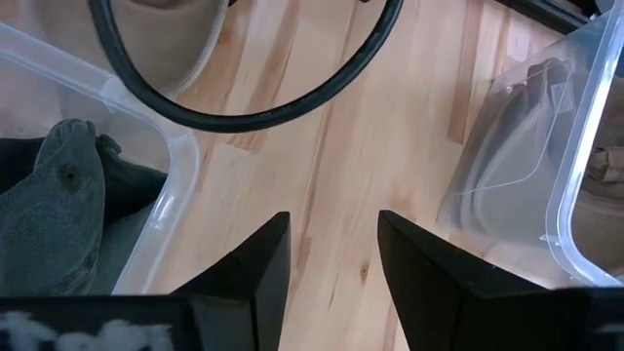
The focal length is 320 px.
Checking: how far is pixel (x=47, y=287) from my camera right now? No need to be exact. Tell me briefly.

12cm, roughly.

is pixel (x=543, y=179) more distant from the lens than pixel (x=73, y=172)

Yep.

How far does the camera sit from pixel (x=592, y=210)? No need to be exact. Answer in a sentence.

It's about 32cm away.

